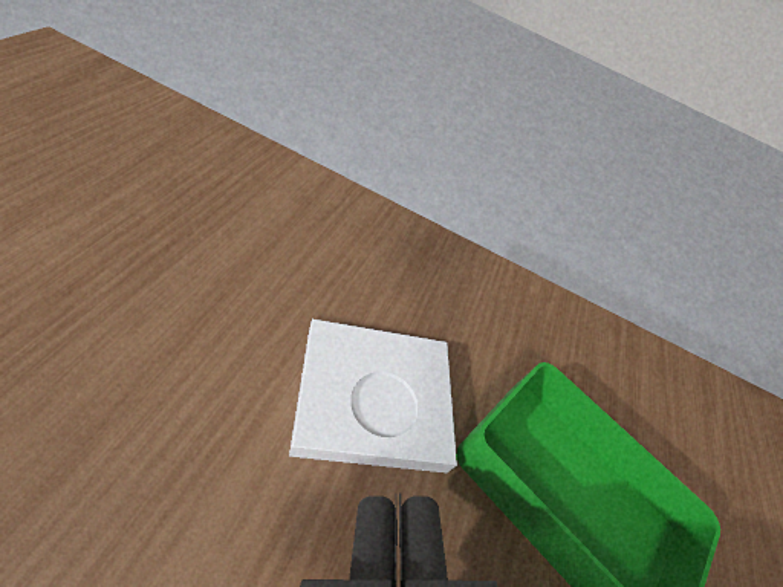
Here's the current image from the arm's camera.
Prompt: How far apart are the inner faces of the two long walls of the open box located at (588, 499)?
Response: about 6.2 cm

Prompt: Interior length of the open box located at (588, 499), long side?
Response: about 10.0 cm

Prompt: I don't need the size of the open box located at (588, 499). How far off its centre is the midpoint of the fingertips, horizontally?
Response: about 9.9 cm

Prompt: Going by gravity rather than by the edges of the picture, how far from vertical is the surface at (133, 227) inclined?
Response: about 90°

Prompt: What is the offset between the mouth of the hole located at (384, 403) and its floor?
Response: about 0.3 cm

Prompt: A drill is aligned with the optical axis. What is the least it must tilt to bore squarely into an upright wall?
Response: about 48°

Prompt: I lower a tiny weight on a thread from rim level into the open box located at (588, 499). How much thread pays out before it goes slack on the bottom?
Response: about 2.4 cm

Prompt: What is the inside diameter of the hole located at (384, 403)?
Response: about 3.2 cm

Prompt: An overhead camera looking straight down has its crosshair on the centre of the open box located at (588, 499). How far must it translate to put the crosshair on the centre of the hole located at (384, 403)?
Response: about 10.0 cm

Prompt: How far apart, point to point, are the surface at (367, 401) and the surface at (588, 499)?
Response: about 11.8 cm

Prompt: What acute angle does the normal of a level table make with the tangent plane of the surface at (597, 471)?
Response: about 90°

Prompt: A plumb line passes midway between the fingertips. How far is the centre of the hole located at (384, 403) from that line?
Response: about 4.9 cm

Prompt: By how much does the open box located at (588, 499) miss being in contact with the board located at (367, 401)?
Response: about 0.6 cm

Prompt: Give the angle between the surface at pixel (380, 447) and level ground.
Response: about 2°

